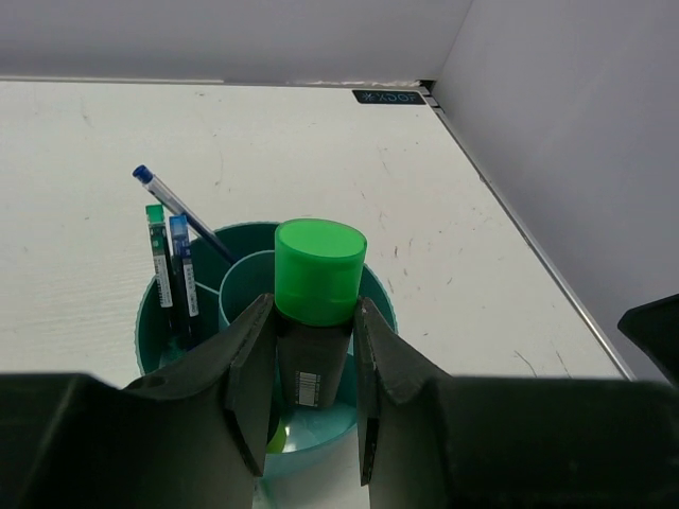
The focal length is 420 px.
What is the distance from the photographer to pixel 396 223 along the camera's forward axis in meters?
0.447

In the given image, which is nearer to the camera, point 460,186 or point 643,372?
point 643,372

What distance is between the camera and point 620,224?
43.0cm

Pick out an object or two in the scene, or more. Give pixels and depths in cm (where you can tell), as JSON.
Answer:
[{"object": "green cap", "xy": [319, 271], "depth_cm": 11.7}, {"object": "round teal organiser", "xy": [381, 302]}]

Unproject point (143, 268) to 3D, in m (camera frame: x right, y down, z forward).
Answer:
(-0.158, 0.009, 0.348)

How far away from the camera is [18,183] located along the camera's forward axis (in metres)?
0.374

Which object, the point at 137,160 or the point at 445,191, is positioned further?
the point at 445,191

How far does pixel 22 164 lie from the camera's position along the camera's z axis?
388 mm

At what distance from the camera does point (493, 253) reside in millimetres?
449

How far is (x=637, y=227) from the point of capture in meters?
0.414

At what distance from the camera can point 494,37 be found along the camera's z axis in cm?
55.3

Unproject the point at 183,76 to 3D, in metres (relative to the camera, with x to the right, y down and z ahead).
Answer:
(-0.197, -0.241, 0.547)

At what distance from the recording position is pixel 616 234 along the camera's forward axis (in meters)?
0.433

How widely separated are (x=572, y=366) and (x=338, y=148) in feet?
1.109

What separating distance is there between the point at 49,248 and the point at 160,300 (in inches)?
6.97

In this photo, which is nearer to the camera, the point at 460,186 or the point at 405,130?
the point at 460,186

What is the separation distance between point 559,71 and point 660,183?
17.2 centimetres

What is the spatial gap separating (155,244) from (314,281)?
146mm
